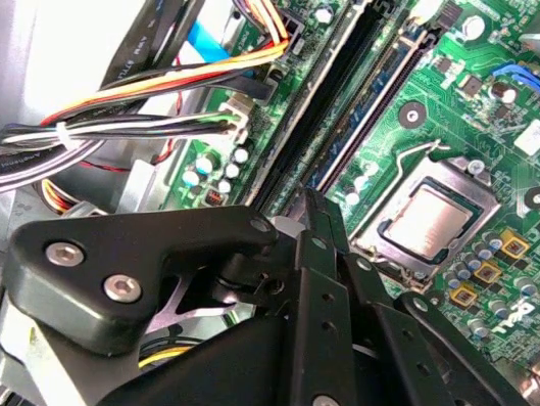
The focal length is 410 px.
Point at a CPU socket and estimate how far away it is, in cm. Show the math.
Pixel: (441, 205)
Endpoints: (383, 263), (471, 175)
Span in pixels = sqrt((471 - 383)^2 + (263 - 175)^2) = 124 px
Real span: about 6.0 cm
Distance from the camera = focal length * real span / span in pixels = 410 * 6.0 / 124 = 19.8 cm
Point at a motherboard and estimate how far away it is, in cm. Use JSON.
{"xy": [450, 122], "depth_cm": 17.6}
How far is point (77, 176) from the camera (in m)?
0.219
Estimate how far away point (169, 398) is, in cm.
6.3
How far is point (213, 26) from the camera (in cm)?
17.0
